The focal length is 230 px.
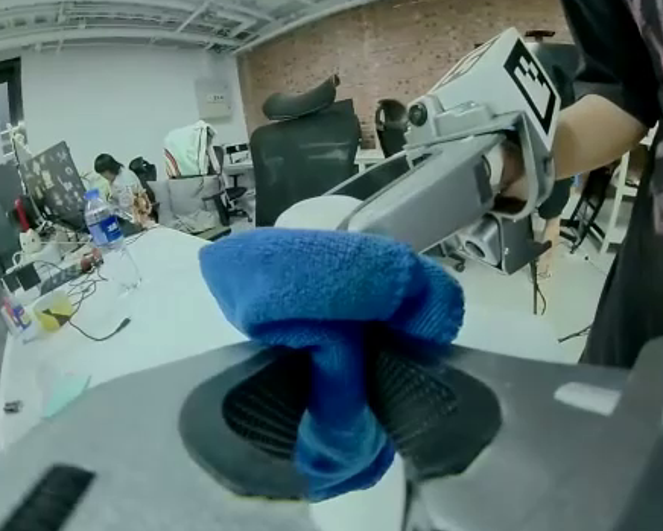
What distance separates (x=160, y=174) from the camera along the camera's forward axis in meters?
2.521

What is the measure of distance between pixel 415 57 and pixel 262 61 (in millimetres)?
2330

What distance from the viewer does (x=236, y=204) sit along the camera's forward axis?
3.391m

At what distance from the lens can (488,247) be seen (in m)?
0.138

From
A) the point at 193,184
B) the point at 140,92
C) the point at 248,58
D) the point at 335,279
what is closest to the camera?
the point at 335,279

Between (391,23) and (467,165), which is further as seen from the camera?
(391,23)

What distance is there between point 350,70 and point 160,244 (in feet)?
9.234

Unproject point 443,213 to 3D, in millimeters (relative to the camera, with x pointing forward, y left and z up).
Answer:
(97, -51, 22)

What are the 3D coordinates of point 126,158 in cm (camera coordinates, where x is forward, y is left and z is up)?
(209.5, 259.3, 121.1)

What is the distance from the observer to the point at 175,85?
2194 mm

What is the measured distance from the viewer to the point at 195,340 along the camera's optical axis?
12.73 inches

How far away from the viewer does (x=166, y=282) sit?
461mm

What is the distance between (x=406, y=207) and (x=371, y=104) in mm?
2886

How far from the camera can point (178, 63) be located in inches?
81.32

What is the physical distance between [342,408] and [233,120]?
4.217m

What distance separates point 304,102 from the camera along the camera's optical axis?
2.346 feet

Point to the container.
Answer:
[318,212]

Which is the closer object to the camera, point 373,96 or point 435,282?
point 435,282

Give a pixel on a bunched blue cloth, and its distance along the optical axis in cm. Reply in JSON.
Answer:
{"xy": [329, 289], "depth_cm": 7.3}
